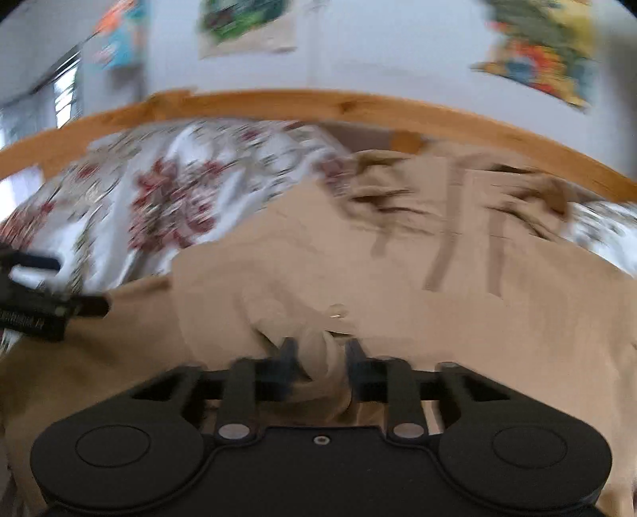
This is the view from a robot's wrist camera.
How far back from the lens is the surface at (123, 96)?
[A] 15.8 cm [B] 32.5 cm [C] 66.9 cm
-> [C]
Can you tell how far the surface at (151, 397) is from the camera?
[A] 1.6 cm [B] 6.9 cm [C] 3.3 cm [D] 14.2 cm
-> [B]
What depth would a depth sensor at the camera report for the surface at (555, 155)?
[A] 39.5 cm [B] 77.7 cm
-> [A]
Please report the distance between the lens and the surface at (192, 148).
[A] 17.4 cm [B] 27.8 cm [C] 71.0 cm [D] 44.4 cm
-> [D]
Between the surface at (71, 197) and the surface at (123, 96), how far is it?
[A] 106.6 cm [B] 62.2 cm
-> [B]
